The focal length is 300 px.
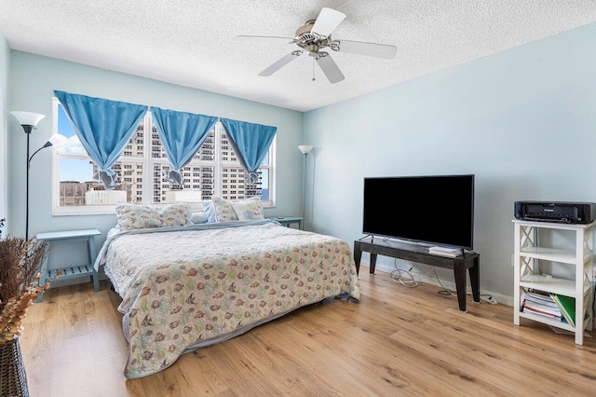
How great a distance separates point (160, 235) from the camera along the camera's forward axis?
10.0ft

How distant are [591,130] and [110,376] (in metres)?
3.96

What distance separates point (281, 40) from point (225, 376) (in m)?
2.72

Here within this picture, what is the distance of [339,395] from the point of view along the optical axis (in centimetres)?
163

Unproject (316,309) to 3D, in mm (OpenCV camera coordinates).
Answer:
(170, 1044, 2771)

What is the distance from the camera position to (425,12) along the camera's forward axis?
2.27 m

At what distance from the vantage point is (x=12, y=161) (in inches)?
118

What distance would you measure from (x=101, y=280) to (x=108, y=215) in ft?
2.48

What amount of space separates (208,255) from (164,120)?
95.7 inches

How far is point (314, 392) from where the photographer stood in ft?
5.41

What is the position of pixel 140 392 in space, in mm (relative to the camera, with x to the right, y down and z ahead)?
(-867, 1067, 1623)

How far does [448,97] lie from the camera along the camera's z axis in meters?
3.36

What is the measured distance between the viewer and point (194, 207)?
167 inches

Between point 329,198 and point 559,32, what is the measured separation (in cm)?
324

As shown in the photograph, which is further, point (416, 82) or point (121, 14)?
point (416, 82)

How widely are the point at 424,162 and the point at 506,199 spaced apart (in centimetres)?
97

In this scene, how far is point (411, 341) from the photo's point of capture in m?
2.21

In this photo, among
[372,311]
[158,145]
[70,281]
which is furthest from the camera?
[158,145]

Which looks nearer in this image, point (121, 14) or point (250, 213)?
point (121, 14)

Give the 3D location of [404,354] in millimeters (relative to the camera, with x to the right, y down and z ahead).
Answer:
(733, 1072, 2031)

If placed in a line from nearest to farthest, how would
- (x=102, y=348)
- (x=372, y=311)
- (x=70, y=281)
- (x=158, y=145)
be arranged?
1. (x=102, y=348)
2. (x=372, y=311)
3. (x=70, y=281)
4. (x=158, y=145)

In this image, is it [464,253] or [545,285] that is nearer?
[545,285]

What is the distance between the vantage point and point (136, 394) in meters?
1.61
